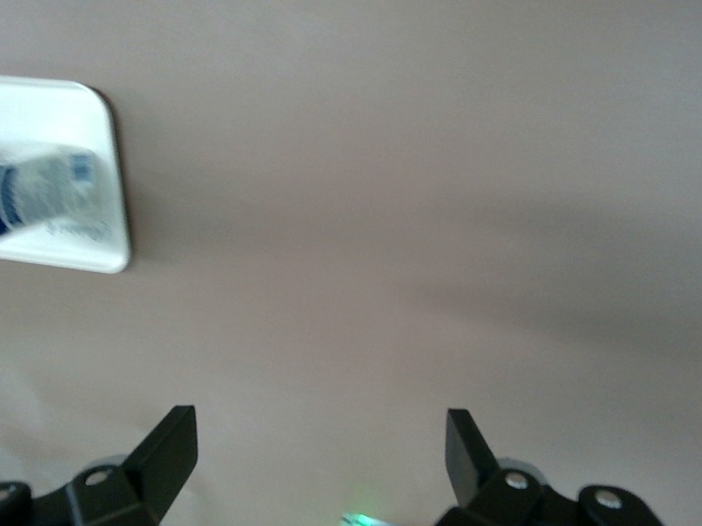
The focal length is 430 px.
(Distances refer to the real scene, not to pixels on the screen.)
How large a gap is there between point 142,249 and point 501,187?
42.6 cm

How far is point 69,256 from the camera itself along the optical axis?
54.3 centimetres

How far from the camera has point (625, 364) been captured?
0.47 meters

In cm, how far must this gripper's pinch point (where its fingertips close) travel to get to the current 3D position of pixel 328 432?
45.3

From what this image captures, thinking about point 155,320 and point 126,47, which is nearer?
point 126,47

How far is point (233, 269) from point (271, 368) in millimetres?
144

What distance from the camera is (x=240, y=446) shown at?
623 mm

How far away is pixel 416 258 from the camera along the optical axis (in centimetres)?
46.4

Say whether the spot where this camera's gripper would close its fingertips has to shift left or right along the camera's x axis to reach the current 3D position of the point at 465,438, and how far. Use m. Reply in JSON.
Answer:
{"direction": "right", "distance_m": 0.044}

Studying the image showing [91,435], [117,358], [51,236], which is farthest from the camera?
[91,435]

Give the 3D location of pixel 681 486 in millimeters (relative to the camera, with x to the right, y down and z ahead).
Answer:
(401, 271, 515)

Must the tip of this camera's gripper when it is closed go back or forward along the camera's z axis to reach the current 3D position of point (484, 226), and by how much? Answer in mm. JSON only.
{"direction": "forward", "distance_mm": 274}

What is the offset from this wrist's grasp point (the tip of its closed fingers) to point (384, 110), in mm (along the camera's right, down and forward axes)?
(41, -211, 249)

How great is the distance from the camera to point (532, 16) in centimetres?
36.3

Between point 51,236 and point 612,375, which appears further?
point 51,236

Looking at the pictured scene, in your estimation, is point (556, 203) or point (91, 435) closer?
point (556, 203)

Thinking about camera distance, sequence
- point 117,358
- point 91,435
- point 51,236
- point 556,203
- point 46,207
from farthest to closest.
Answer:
point 91,435
point 117,358
point 51,236
point 46,207
point 556,203

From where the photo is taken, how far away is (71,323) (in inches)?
23.21

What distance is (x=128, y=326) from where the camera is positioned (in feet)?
1.88

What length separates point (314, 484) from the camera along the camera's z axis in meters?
0.63

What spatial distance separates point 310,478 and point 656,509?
455 mm

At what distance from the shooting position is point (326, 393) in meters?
0.56

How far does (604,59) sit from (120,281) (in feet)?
1.93

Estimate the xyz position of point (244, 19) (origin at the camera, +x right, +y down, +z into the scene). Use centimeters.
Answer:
(-10.5, -23.6, 40.4)

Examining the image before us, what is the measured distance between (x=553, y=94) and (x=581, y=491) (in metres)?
0.37

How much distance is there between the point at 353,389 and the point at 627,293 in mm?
333

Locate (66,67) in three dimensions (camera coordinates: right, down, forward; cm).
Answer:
(-31.0, -21.3, 45.3)
